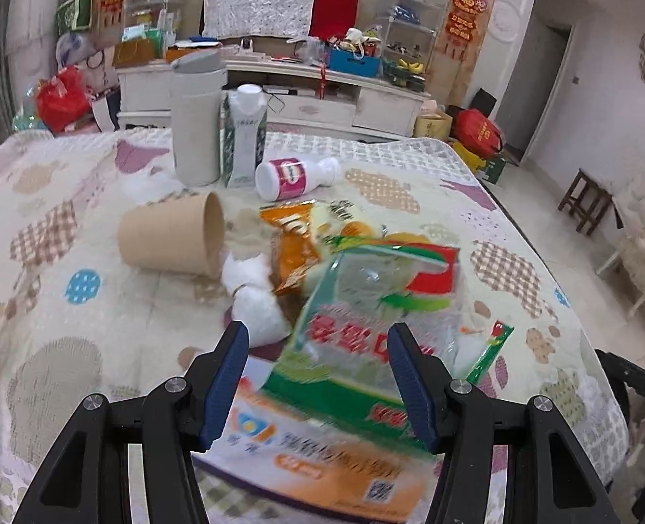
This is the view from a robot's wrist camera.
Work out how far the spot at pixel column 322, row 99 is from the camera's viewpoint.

approx. 156.5 cm

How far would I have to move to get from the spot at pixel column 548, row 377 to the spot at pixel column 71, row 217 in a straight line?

approx. 56.9 cm

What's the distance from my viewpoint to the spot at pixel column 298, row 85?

approx. 158.6 cm

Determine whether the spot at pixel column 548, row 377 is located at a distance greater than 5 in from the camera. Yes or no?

yes

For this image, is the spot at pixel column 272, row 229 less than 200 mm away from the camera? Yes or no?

no

